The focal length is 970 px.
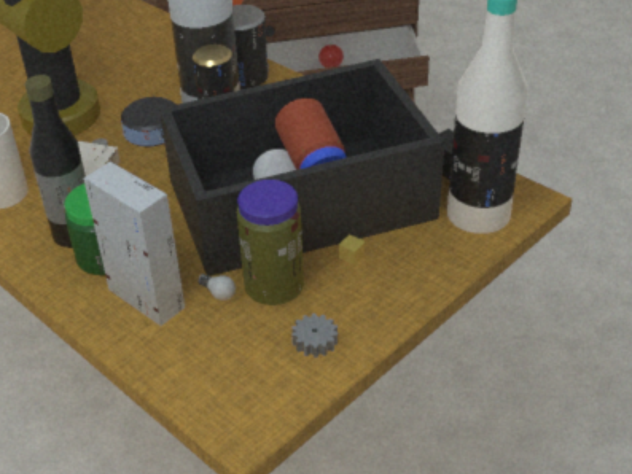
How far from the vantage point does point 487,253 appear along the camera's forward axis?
46.89 inches

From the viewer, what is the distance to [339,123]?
4.370ft

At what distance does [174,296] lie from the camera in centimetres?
110.5

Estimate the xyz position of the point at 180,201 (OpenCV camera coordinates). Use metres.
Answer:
(-0.175, -0.047, 1.249)

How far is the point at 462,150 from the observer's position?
1.153m

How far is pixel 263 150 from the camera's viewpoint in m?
1.316

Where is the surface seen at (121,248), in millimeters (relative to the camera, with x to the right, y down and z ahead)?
(-217, 13, 1071)

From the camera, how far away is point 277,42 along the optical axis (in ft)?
8.146

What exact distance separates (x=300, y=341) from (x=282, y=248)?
10.3 centimetres

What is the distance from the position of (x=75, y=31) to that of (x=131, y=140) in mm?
172

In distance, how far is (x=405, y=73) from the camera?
239.1 cm

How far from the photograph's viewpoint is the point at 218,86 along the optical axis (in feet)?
4.297

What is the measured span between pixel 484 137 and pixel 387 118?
196mm

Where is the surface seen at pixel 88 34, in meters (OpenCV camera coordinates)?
(-0.388, -0.348, 1.623)

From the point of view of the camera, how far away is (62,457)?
195.1cm
